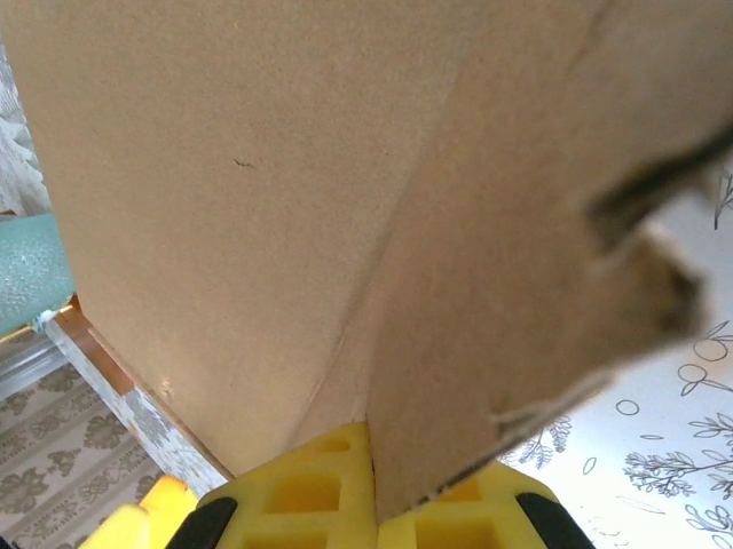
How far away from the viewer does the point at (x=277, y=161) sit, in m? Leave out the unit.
0.123
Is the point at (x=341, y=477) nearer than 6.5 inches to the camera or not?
yes
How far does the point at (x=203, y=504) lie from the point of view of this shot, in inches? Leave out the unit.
2.5
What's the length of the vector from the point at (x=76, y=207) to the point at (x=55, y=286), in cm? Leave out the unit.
15.3
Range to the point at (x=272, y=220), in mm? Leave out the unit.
135
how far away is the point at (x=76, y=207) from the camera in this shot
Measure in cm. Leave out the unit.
21.1
